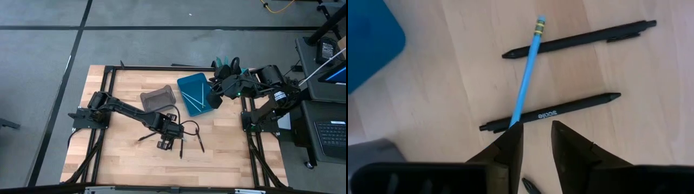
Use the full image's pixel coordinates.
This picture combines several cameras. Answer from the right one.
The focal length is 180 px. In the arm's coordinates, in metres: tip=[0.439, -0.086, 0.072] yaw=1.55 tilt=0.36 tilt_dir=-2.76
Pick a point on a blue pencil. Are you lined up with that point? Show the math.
Blue pencil: at (525, 81)
Where the gripper would land: (543, 116)
Error right in the image ≈ -0.018 m
Error up in the image ≈ 0.036 m
Image right, in the arm's axes = (cos(yaw), sin(yaw)) = (cos(1.55), sin(1.55)) = (0.021, 1.000)
Image up, in the arm's axes = (-sin(yaw), cos(yaw)) = (-1.000, 0.021)
Move = error right × image right + error up × image up = -0.018 × (0.021, 1.000) + 0.036 × (-1.000, 0.021) = (-0.036, -0.017) m
Target = tip + move = (0.439, -0.086) + (-0.036, -0.017) = (0.403, -0.103) m
Length of the move = √((-0.036)² + (-0.017)²) = 0.040 m
Lined up (within 0.02 m)? 0.040 ≥ 0.02, so no
